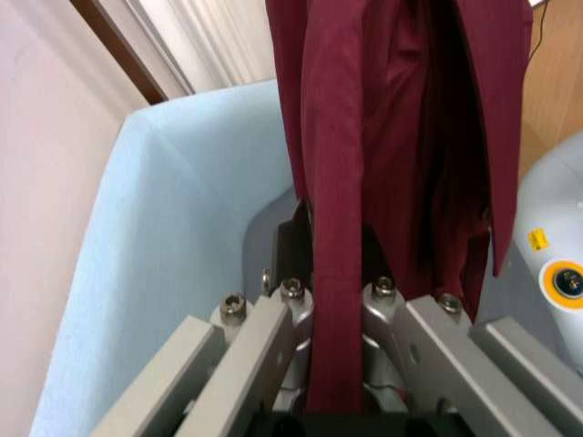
Operator: what is distance of the surface at [236, 136] to the camera
Robot: 73.1 centimetres
Operator: what is distance of the surface at [56, 34] to the camera
Robot: 68.5 centimetres
Operator: what is distance of the surface at [192, 214] to the camera
Robot: 71.6 centimetres
Operator: what is distance of the surface at [185, 165] to the camera
Robot: 73.7 centimetres
